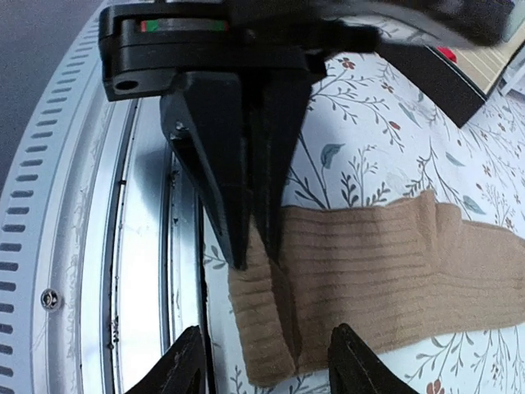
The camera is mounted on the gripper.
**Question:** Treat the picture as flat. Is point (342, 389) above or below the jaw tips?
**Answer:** Point (342, 389) appears below the jaw tips in the picture.

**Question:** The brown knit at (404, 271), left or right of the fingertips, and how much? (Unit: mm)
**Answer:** 78 mm to the right to line up with the brown knit at (404, 271).

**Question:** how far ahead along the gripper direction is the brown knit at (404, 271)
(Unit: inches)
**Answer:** About 1.8 in.

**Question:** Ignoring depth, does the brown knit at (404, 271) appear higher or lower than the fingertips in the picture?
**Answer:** In the picture, the brown knit at (404, 271) appears higher than the fingertips.

